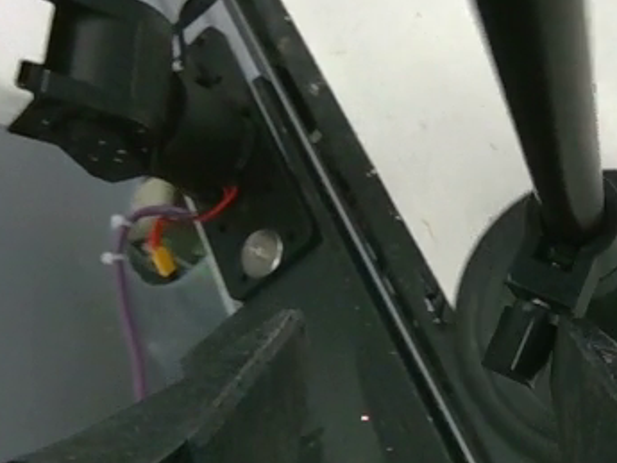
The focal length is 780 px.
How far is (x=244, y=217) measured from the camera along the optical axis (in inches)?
19.49

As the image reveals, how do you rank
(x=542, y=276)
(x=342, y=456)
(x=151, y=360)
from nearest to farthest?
(x=542, y=276), (x=342, y=456), (x=151, y=360)

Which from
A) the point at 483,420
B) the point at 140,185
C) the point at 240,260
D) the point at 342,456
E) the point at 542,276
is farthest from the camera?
the point at 140,185

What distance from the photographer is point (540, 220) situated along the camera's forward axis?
0.138 metres

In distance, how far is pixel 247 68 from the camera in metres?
0.539

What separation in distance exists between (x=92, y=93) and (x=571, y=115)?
0.335m

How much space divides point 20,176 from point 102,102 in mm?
308

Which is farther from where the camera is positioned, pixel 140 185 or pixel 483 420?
pixel 140 185

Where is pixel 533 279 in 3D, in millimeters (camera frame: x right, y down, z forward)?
(42, 9, 141)

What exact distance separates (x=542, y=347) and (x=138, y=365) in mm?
403

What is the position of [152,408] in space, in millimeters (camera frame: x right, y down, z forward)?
(-19, 22, 101)

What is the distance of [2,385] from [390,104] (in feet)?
1.191

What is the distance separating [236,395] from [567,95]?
56 mm

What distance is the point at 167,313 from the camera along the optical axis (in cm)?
52.3

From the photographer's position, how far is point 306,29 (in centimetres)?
51.9

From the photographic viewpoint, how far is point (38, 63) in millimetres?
389

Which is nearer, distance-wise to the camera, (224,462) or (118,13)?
(224,462)

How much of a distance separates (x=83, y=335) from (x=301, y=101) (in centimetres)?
22.4

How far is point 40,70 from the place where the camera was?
38.9 cm

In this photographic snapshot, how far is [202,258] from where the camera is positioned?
0.516m

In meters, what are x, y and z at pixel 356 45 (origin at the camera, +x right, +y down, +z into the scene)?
(0.032, -0.116, 0.486)

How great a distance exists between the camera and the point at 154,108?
42.0cm

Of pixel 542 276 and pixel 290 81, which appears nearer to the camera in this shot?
pixel 542 276
